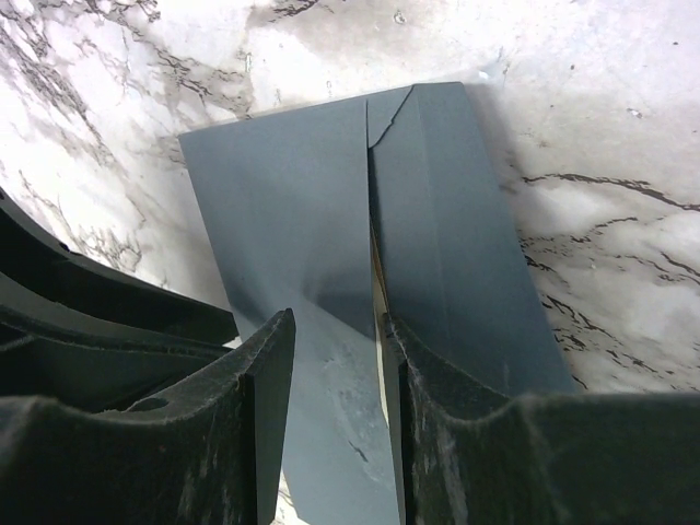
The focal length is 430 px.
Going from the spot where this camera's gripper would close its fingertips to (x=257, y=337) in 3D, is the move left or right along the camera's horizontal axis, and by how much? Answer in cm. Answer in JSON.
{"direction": "left", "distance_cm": 2.1}

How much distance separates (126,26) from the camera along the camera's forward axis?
17.5 cm

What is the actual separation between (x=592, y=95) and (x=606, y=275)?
0.140 ft

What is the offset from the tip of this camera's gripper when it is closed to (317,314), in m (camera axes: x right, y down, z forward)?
(-0.008, 0.000, 0.020)

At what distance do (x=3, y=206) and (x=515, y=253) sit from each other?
0.591 ft

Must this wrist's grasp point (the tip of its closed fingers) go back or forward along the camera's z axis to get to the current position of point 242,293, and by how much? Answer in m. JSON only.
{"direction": "forward", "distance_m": 0.048}

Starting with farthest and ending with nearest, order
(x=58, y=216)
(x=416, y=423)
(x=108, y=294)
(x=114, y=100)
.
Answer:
1. (x=58, y=216)
2. (x=114, y=100)
3. (x=108, y=294)
4. (x=416, y=423)

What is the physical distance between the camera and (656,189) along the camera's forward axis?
92mm

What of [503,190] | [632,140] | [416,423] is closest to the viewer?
[416,423]

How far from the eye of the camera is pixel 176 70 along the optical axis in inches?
6.59

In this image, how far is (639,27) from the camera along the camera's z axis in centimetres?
8.4

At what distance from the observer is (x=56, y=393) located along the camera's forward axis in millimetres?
134

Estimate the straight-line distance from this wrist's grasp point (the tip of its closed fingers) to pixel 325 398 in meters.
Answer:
0.054

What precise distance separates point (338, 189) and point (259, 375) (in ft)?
0.225

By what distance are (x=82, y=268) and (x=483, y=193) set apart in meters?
0.155

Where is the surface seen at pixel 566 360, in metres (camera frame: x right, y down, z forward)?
(0.060, 0.027, 0.119)

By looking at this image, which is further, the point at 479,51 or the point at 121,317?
the point at 121,317

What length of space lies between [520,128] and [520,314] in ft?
0.164

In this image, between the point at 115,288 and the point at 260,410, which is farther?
the point at 115,288

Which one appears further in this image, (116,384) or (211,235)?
(211,235)

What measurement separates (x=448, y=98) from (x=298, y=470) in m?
0.199

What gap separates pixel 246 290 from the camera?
194mm

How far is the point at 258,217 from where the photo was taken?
0.559 feet

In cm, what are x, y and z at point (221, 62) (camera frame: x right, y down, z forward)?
(-4.7, -7.3, 15.2)

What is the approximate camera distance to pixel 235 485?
79mm

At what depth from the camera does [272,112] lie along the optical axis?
0.147m

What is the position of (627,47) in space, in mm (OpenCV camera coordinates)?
(56, -44, 86)
